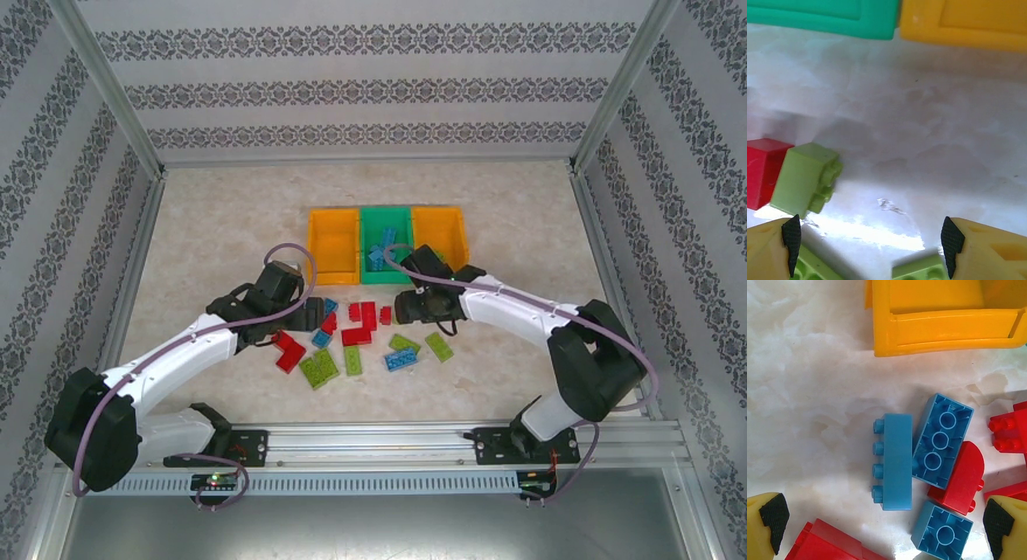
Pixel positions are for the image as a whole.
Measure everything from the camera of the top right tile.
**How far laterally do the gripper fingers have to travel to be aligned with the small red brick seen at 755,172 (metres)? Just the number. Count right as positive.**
-0.057

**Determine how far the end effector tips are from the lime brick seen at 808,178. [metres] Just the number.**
0.041

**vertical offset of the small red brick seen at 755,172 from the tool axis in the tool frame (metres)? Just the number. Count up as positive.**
0.009

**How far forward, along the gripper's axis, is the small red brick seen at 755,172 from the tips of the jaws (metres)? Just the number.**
0.028

